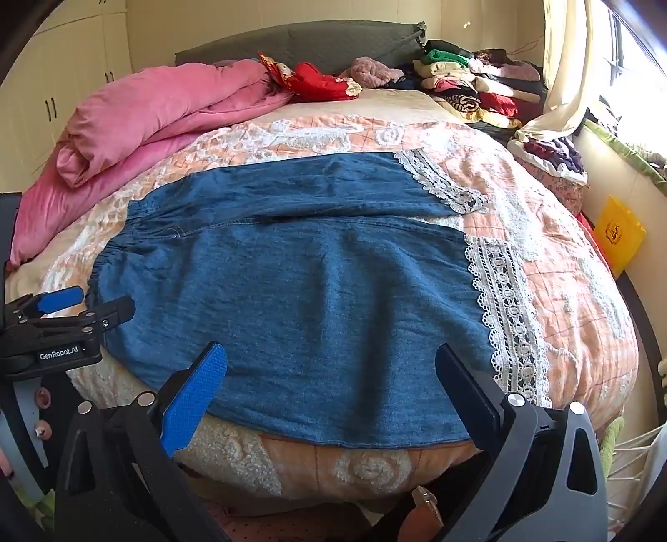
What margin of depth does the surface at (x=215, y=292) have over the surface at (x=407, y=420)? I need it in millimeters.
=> 72 millimeters.
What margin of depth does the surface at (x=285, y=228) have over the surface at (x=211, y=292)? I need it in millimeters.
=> 46 millimeters.
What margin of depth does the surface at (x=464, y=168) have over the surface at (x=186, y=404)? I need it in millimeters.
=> 323 millimeters.
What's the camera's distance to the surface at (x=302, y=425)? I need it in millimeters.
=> 154 millimeters.
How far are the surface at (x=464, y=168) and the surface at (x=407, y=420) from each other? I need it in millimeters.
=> 426 millimeters.
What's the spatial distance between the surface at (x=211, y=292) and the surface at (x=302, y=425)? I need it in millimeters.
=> 143 millimeters.
